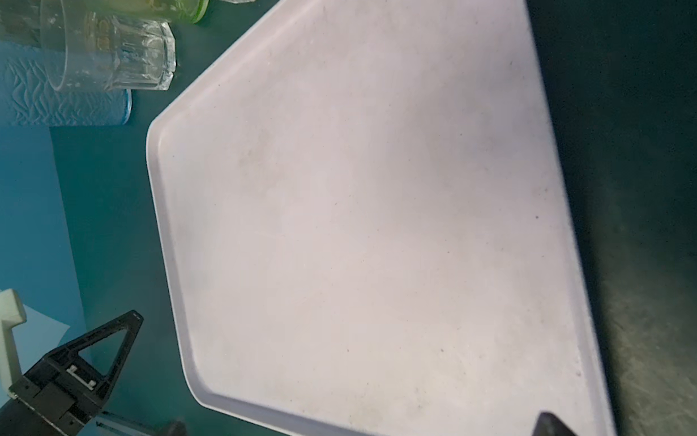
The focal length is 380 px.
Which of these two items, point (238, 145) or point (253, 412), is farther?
point (253, 412)

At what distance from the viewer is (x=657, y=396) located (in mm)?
143

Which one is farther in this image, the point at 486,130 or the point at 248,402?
the point at 248,402

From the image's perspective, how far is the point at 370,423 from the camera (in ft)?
0.795

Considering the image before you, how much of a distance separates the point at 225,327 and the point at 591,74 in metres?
0.330

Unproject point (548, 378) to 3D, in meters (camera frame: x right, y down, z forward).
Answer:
(0.089, 0.066, 0.168)

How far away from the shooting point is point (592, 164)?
15.0cm

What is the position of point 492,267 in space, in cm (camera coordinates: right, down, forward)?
(6.8, 2.2, 17.9)

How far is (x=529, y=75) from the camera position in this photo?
0.161 m

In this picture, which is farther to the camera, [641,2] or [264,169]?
[264,169]

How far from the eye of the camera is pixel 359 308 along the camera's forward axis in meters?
0.239

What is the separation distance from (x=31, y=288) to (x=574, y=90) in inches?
34.07

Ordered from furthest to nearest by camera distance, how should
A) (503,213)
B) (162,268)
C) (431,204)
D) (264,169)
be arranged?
(162,268) > (264,169) > (431,204) > (503,213)

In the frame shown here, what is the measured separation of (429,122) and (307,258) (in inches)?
4.89

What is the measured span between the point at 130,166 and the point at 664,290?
52.1cm

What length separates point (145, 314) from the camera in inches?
19.55

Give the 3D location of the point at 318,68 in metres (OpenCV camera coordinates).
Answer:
(-0.019, -0.088, 0.241)

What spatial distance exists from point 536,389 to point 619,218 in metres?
0.080

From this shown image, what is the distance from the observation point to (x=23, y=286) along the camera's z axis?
0.682 m

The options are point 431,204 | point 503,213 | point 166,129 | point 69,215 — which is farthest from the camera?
point 69,215

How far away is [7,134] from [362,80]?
805 mm

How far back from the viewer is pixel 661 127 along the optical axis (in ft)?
0.442

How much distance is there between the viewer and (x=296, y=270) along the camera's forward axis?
27.7cm
